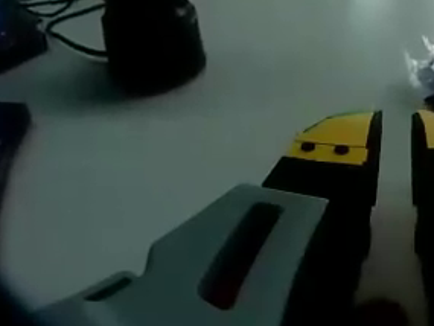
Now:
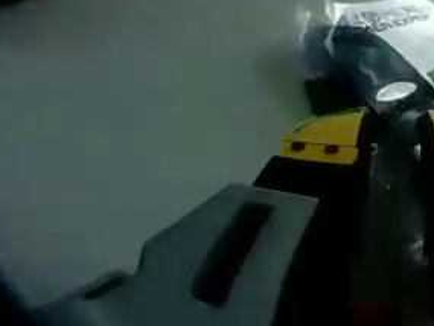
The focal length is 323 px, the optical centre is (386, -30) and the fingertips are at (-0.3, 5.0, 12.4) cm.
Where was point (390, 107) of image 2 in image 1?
out of view
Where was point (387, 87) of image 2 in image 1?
out of view
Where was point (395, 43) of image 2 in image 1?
out of view
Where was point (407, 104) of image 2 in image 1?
out of view
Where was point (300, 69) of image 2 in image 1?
[419, 92]
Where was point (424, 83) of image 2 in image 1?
out of view
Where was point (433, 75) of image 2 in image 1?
out of view
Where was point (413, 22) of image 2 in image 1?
out of view
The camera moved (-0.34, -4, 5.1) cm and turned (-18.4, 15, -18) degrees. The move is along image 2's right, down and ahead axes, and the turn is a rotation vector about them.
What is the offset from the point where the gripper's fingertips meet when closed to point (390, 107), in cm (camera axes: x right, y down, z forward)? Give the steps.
Same point in image 1: out of view, so can't triangulate
Estimated depth ~ 13.3 cm
Right of the camera ~ 0.2 cm
Down from the camera ~ 6.1 cm
Offset = (right, down, depth) - fingertips = (0.2, 6.1, 13.3) - (-0.3, 5.0, 12.4) = (0.5, 1.1, 0.9) cm
Between the fingers? maybe
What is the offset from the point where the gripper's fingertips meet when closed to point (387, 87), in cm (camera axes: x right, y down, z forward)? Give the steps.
Same point in image 1: out of view, so can't triangulate
Estimated depth ~ 14.3 cm
Right of the camera ~ 0.0 cm
Down from the camera ~ 5.4 cm
Offset = (right, down, depth) - fingertips = (0.0, 5.4, 14.3) - (-0.3, 5.0, 12.4) = (0.3, 0.4, 1.9) cm
Between the fingers? no
